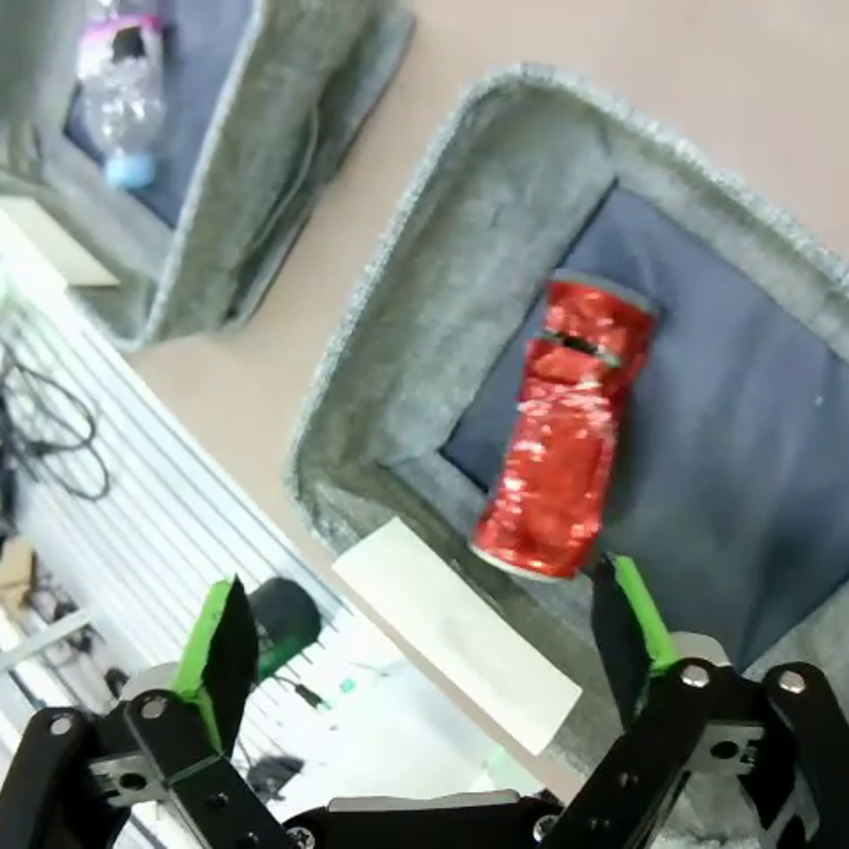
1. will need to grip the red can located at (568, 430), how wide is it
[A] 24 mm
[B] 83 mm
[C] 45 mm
[C]
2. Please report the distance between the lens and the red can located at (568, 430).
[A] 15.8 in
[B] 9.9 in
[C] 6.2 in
[B]
